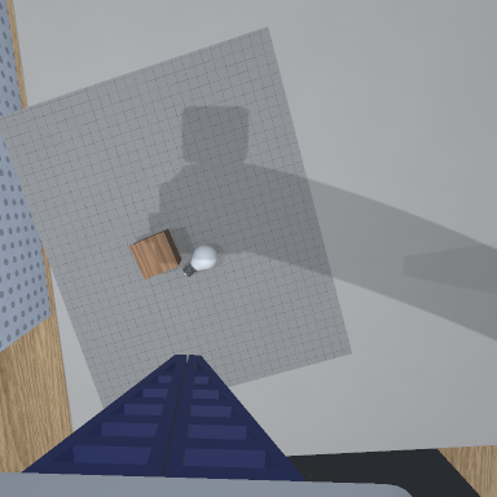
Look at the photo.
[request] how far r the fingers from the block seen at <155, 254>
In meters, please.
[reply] 0.210 meters.
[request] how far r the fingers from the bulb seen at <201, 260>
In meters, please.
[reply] 0.217 meters.
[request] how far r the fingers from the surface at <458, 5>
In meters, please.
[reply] 0.434 meters.
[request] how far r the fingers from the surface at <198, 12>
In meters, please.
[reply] 0.350 meters.
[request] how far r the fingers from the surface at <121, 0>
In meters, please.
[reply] 0.367 meters.
